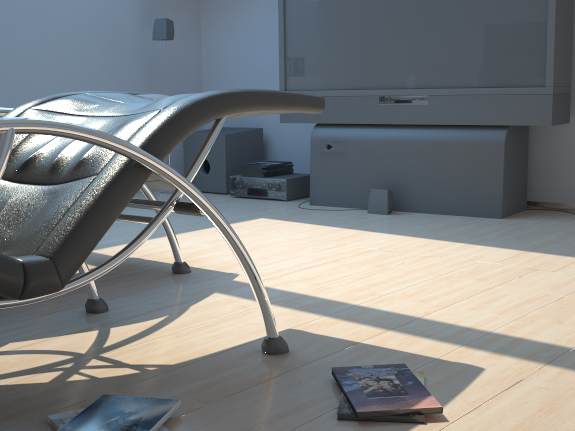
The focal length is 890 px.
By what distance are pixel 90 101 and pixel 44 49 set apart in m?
3.23

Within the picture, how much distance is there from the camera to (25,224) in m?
2.08

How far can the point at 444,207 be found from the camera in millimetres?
4924

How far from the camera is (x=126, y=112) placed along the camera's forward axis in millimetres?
2342

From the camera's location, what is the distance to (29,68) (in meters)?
5.45

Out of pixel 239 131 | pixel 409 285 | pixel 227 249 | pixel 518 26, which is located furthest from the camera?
pixel 239 131

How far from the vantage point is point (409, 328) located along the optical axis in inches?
104

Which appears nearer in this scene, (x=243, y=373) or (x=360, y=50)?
(x=243, y=373)

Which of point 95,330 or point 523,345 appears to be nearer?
point 523,345

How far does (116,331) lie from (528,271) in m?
1.64

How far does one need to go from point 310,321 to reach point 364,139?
257cm

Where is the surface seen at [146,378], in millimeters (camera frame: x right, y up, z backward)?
(-356, -411, -2224)

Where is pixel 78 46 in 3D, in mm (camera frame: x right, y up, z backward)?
(-1351, 1091, -5727)

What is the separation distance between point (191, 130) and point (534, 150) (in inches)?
132

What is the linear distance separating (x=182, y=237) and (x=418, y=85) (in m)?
1.64

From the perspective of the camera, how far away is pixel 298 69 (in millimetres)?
5404

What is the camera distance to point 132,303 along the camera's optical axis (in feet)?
9.86

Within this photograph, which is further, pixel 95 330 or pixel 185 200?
pixel 185 200

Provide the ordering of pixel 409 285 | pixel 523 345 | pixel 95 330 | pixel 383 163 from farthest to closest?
pixel 383 163 → pixel 409 285 → pixel 95 330 → pixel 523 345

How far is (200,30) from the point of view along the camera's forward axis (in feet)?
21.6

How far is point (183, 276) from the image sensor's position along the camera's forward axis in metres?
3.43

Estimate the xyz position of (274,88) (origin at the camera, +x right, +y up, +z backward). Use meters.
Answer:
(-0.09, 0.89, -6.22)

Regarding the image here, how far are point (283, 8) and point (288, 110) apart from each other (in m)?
3.04
